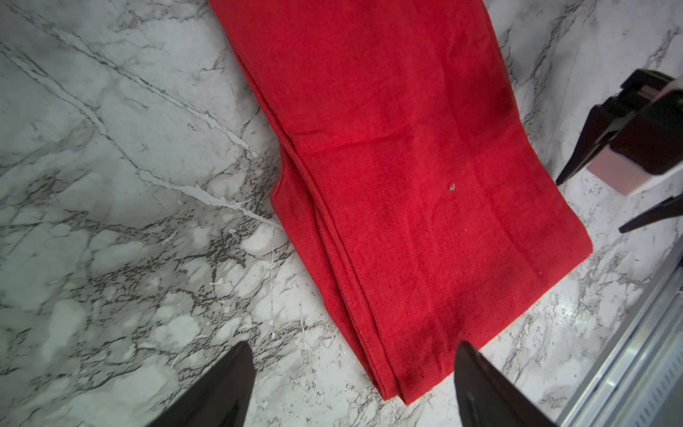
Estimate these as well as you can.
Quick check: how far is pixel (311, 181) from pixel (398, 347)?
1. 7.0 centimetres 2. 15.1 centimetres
2
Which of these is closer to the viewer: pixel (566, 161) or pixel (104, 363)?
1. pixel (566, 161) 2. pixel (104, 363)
2
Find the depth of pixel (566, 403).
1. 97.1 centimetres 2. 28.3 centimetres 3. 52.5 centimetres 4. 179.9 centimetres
2
